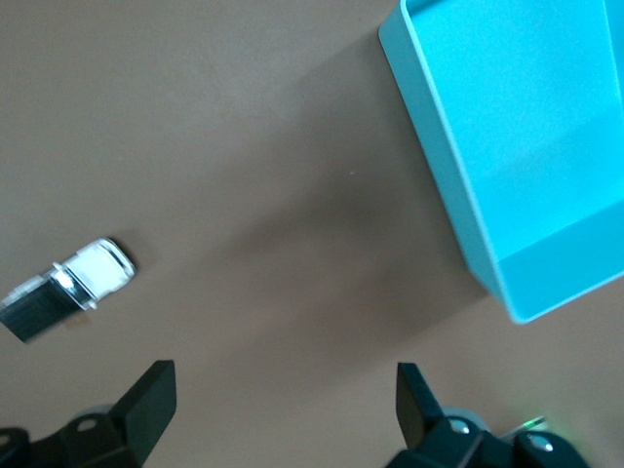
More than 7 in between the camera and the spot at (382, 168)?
Yep.
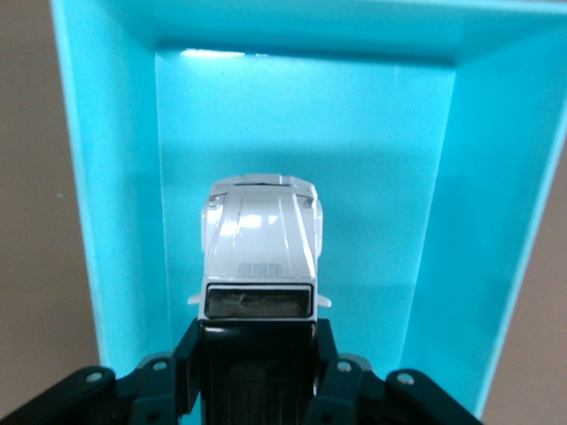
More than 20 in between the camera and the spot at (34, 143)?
Nope.
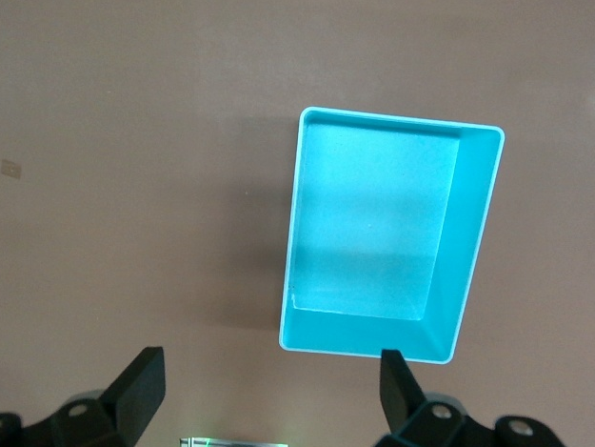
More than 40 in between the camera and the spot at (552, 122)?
Nope.
